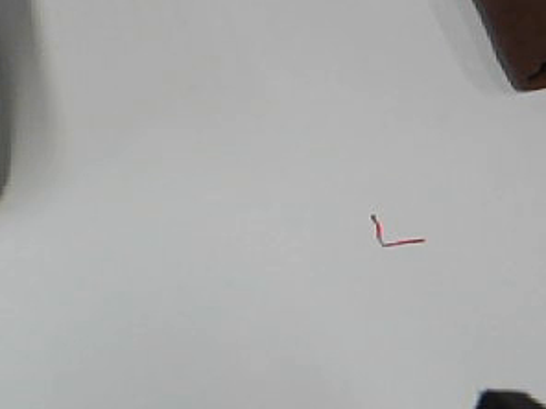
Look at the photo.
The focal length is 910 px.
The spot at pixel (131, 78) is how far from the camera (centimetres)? It's about 53.9 cm away.
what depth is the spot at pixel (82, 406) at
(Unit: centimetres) Roughly 39.4 cm.
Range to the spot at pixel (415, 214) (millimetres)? Somewhere near 474 mm.
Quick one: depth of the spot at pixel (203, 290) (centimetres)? 43.8 cm from the camera.
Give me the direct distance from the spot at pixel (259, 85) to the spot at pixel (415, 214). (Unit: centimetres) Straight line: 12.7 cm.
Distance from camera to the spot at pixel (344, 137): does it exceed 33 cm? yes
